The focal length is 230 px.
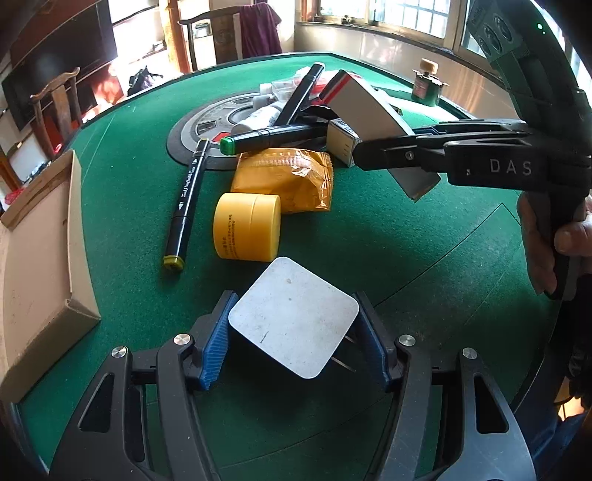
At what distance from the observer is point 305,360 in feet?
0.28

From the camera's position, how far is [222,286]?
135mm

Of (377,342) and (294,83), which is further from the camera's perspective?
(294,83)

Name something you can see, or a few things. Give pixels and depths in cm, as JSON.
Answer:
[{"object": "green table", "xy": [370, 259], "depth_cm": 14.4}, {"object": "white plug", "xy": [294, 315], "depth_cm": 9.5}]

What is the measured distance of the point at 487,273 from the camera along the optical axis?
0.436 ft

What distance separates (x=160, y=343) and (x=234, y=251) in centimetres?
7.6

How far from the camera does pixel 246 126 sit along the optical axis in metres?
0.18

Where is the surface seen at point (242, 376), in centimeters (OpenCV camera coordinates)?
(-2.8, 7.2, 10.6)

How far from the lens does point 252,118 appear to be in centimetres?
19.1

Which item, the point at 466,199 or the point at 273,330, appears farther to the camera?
the point at 466,199

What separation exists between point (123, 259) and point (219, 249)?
9.6cm

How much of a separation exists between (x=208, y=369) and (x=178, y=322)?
0.07m

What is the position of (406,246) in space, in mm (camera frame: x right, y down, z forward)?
(80, 3, 149)

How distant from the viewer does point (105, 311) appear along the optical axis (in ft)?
0.40

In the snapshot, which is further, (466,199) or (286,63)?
(286,63)

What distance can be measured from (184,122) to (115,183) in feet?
0.43

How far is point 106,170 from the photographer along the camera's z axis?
218 mm

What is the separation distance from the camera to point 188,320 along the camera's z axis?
0.401 ft
